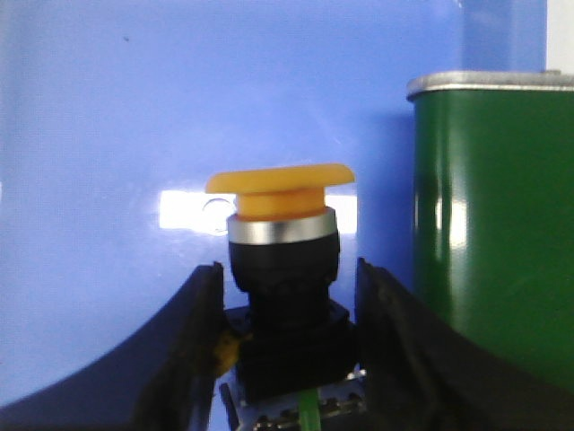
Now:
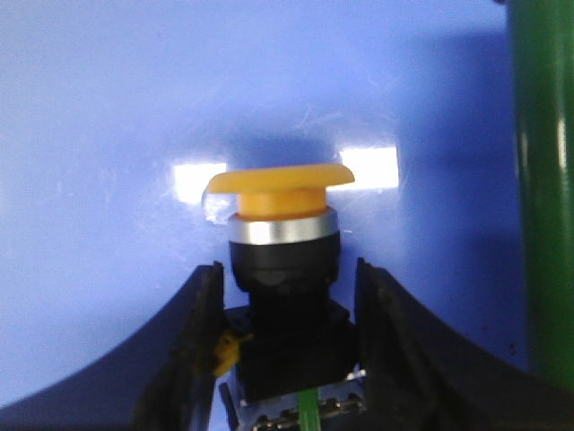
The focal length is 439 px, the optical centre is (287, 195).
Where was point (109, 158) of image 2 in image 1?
[133, 175]
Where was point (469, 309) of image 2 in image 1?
hidden
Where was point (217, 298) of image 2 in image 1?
on the gripper
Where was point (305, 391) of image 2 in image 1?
moved
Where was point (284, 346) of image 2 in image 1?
moved
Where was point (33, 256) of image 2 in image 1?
[61, 245]
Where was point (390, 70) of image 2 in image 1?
[351, 133]
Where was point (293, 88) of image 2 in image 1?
[279, 138]
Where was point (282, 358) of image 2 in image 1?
moved
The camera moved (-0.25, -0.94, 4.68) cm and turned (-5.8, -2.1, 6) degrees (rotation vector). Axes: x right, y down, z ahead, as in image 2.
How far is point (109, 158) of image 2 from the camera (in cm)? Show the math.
Match in image 1: (133, 175)
Lens distortion: small
Without the rotation = (133, 175) rotated by (5.8, 2.1, -6) degrees = (146, 146)
Disparity in x = 146 - 109 = 37 px
Pixels from centre = 146 - 287 = -141 px
Depth = (focal length · move right - pixels from centre · move ahead) / disparity = (439 · (-0.25) - (-141) · 4.68) / 37 = (-109.75 - (-659.88)) / 37 = 550.13 / 37 = 14.9 cm
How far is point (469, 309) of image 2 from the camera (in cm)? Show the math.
Match in image 1: hidden, so can't triangulate
Estimated depth ≈ 15.1 cm
